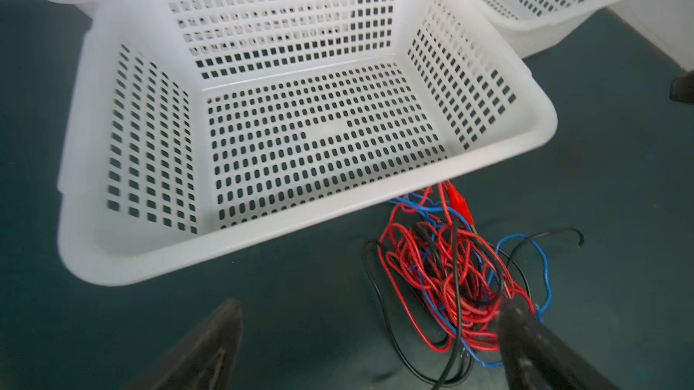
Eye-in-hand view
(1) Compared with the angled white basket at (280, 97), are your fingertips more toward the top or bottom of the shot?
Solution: The fingertips are closer to the bottom edge than the angled white basket at (280, 97).
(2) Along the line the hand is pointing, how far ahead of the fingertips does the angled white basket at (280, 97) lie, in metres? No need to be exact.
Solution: It's 0.27 m.
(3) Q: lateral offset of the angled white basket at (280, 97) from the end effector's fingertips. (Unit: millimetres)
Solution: For the angled white basket at (280, 97): 104 mm to the left.
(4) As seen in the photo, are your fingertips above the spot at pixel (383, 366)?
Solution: Yes.
